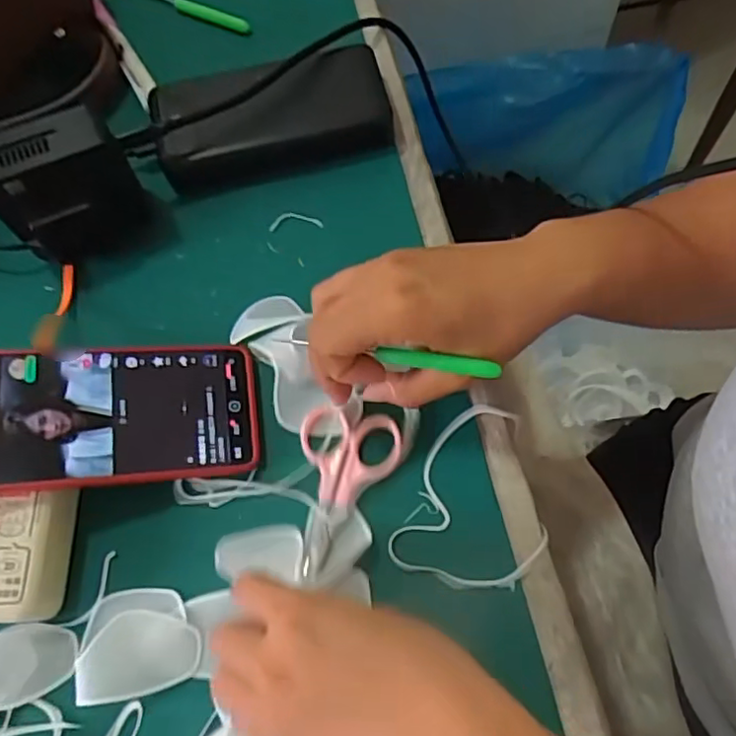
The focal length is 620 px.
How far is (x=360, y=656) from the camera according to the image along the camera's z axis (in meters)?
0.231

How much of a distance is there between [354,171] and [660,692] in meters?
0.413

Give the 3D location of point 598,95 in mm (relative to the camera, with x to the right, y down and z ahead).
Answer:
(387, -455, 1043)

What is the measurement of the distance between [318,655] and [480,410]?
0.176 metres

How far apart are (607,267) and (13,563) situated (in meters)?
0.339

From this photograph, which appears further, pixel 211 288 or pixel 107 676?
pixel 211 288

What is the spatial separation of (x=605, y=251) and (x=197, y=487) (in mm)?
258

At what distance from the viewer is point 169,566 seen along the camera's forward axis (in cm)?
34.7

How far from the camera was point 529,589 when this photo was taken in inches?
12.67

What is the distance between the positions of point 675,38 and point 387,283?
1.772 meters

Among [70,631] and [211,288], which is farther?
[211,288]

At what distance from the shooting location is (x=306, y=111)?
0.418 metres

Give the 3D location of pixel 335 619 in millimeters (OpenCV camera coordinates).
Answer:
(-13, 101, 243)

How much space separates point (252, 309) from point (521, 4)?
1.252m

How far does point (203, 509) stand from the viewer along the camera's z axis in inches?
14.04

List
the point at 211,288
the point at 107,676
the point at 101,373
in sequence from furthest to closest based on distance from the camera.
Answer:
the point at 211,288, the point at 101,373, the point at 107,676

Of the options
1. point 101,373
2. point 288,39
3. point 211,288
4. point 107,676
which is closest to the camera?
point 107,676

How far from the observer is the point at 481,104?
1.050m

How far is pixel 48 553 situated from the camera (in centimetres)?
32.8

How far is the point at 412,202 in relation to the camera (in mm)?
435

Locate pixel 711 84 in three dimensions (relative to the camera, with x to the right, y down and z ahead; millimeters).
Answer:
(913, -750, 1631)

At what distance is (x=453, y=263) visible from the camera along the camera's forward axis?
29.9 centimetres
